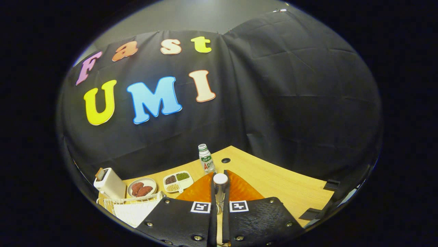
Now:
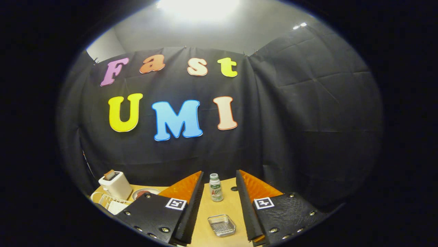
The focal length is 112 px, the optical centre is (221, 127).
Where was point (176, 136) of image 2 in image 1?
[156, 114]
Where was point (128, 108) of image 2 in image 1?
[103, 97]
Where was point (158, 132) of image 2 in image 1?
[136, 115]
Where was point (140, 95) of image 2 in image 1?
[114, 81]
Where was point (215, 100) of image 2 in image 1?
[190, 74]
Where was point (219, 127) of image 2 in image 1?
[198, 99]
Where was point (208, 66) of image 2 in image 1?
[182, 45]
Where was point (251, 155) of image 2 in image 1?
[233, 126]
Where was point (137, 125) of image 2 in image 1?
[114, 112]
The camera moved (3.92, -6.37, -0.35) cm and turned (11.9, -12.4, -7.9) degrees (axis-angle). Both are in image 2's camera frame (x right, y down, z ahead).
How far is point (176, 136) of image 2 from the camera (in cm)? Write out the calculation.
Match in image 1: (156, 114)
Lens distortion: too large to triangulate
Estimated depth ≈ 73.1 cm
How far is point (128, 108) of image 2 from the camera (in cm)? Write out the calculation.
Match in image 1: (103, 97)
Lens distortion: too large to triangulate
Estimated depth ≈ 58.1 cm
